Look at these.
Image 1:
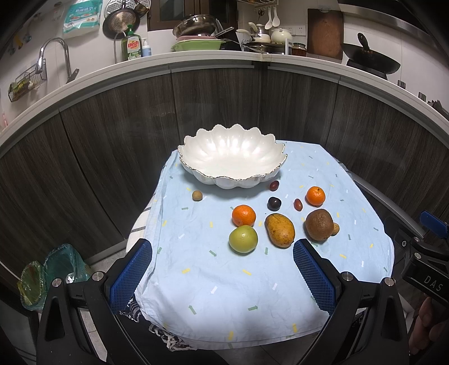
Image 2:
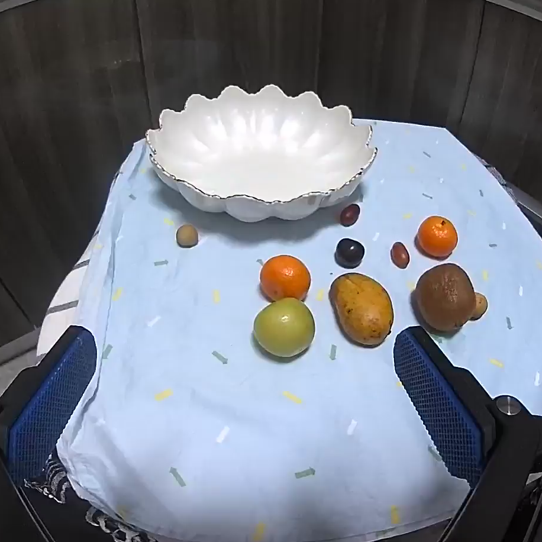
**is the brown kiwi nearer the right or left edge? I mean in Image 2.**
right

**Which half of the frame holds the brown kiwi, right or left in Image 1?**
right

